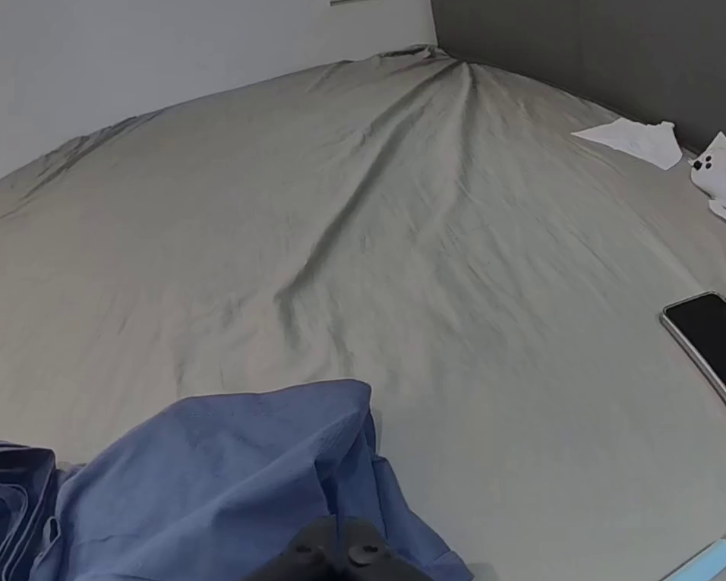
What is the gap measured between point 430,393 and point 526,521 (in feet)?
0.347

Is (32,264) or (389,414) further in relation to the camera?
(32,264)

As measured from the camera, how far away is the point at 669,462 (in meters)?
0.210

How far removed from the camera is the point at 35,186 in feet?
2.937

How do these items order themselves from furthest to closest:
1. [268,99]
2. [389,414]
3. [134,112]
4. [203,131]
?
[134,112], [268,99], [203,131], [389,414]

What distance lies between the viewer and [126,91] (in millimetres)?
1169

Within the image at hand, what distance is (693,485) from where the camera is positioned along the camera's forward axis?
7.64 inches

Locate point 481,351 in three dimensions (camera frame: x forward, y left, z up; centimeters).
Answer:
(30.1, -8.5, -4.3)

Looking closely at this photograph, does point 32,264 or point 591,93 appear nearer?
point 32,264

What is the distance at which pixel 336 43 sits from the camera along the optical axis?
127.8 cm

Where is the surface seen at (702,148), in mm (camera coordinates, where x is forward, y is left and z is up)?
(508, -515, 230)

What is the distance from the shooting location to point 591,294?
0.332m

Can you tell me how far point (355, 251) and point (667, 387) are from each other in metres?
0.296

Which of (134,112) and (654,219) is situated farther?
(134,112)

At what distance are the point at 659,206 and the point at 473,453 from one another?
1.284 feet

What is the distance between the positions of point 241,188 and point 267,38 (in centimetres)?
92.8

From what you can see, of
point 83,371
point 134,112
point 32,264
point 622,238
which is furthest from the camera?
point 134,112

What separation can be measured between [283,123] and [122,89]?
77.7 centimetres

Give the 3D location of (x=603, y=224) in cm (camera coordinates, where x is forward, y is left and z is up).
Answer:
(40.6, -25.0, 7.3)

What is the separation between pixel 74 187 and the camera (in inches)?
30.82

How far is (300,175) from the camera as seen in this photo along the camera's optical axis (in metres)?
0.581

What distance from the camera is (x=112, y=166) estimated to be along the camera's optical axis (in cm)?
83.2

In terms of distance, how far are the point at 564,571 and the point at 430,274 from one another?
25.8 centimetres
